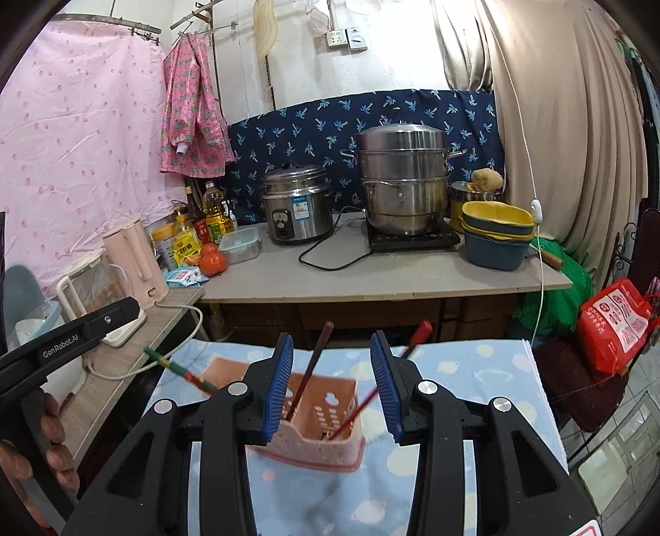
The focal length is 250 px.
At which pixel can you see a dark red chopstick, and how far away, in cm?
(312, 367), 24.8 cm

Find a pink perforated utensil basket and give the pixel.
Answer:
[318, 425]

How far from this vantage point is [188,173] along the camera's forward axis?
925 millimetres

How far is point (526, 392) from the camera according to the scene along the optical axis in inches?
11.82

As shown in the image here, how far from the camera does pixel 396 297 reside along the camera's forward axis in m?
0.57

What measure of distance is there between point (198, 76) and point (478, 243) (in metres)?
1.23

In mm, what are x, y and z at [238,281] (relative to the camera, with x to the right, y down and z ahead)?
(-276, 12, 721)

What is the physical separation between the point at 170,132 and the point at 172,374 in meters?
0.90

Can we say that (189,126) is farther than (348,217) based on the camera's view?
No

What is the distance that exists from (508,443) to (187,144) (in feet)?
3.72

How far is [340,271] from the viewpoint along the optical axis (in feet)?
2.27

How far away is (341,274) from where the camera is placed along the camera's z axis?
674 mm

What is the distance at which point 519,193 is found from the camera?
75.4 cm

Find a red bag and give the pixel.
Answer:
(615, 326)

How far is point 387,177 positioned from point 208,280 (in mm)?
622

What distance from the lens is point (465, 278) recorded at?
580 mm

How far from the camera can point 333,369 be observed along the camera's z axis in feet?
1.43

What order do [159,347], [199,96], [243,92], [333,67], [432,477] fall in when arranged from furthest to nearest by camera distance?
[243,92] > [333,67] > [199,96] > [159,347] > [432,477]

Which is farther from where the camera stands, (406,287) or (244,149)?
(244,149)

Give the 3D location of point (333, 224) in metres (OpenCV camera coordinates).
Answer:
(0.005, -0.198, 0.953)

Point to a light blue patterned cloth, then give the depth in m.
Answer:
(454,371), 0.381 m
